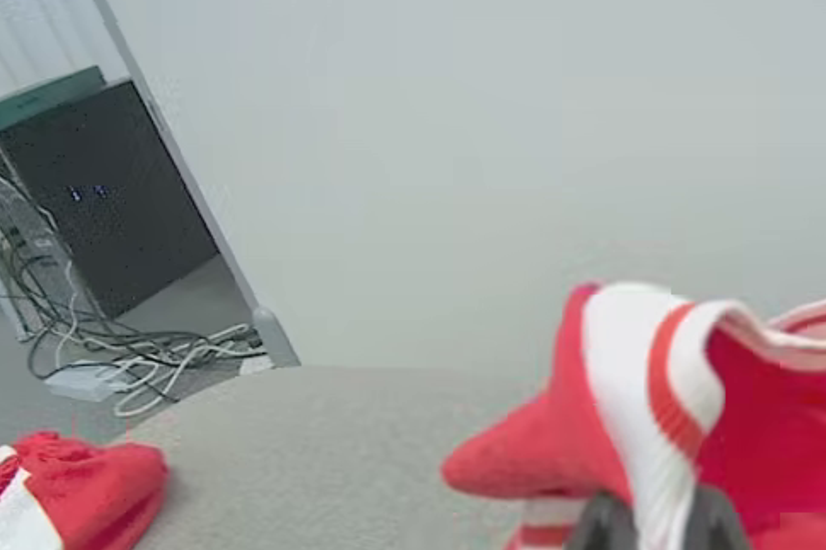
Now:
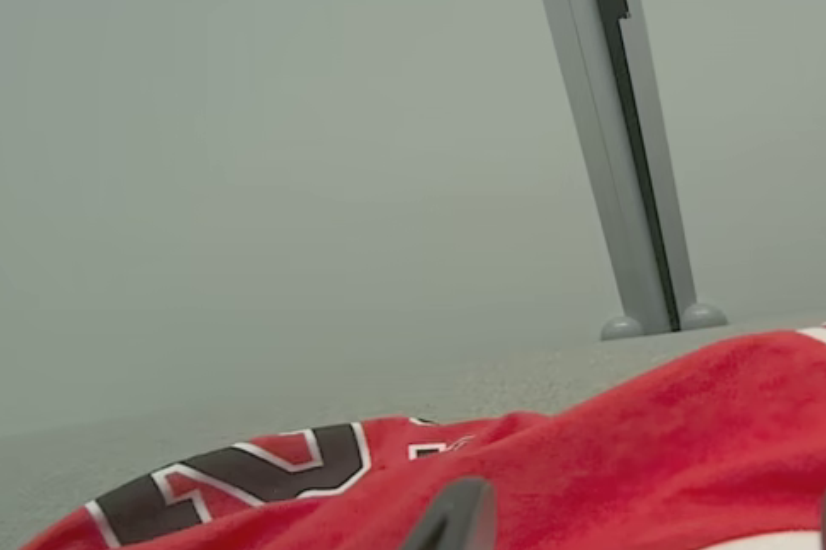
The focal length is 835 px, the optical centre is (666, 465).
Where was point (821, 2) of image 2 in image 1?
out of view
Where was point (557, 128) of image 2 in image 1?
out of view
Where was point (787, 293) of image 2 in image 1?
out of view
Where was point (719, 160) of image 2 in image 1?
out of view
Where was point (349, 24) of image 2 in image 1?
out of view
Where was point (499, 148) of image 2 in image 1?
out of view
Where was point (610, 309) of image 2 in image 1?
out of view
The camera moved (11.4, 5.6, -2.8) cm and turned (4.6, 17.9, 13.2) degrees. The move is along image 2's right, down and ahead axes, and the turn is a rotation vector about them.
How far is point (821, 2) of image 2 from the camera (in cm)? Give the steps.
Same point in image 1: out of view, so can't triangulate
Depth by eye ≈ 56.3 cm
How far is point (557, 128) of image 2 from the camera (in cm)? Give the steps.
Same point in image 1: out of view, so can't triangulate
Depth by eye ≈ 63.0 cm
